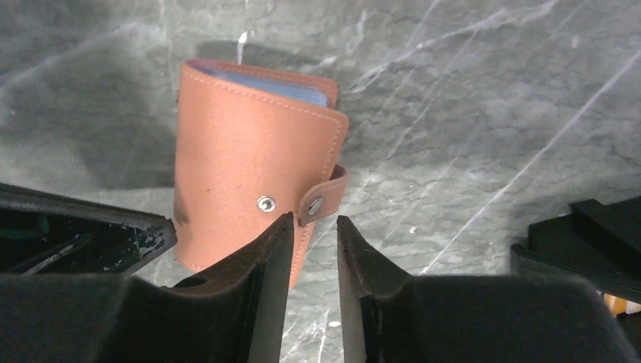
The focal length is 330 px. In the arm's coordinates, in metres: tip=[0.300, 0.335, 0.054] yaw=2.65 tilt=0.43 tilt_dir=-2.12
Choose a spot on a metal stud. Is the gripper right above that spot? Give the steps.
Metal stud: pixel (265, 202)
Spot straight below the gripper: (313, 215)
Error right in the image ≈ -0.024 m
Error up in the image ≈ 0.004 m
Image right, in the arm's axes = (cos(yaw), sin(yaw)) = (cos(2.65), sin(2.65)) = (-0.882, 0.472)
Image up, in the arm's axes = (-sin(yaw), cos(yaw)) = (-0.472, -0.882)
Move = error right · image right + error up · image up = -0.024 · (-0.882, 0.472) + 0.004 · (-0.472, -0.882) = (0.019, -0.015) m
New position = tip + move = (0.300, 0.335) + (0.019, -0.015) = (0.319, 0.320) m
Distance to move = √(0.019² + (-0.015)²) = 0.024 m
Lined up (within 0.02 m)? 0.024 ≥ 0.02, so no
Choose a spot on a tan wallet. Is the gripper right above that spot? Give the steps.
Tan wallet: pixel (261, 131)
Spot straight below the gripper: (313, 215)
Error right in the image ≈ -0.023 m
Error up in the image ≈ 0.039 m
Image right, in the arm's axes = (cos(yaw), sin(yaw)) = (cos(2.65), sin(2.65)) = (-0.882, 0.472)
Image up, in the arm's axes = (-sin(yaw), cos(yaw)) = (-0.472, -0.882)
Move = error right · image right + error up · image up = -0.023 · (-0.882, 0.472) + 0.039 · (-0.472, -0.882) = (0.002, -0.045) m
New position = tip + move = (0.300, 0.335) + (0.002, -0.045) = (0.302, 0.290) m
Distance to move = √(0.002² + (-0.045)²) = 0.045 m
Lined up (within 0.02 m)? 0.045 ≥ 0.02, so no
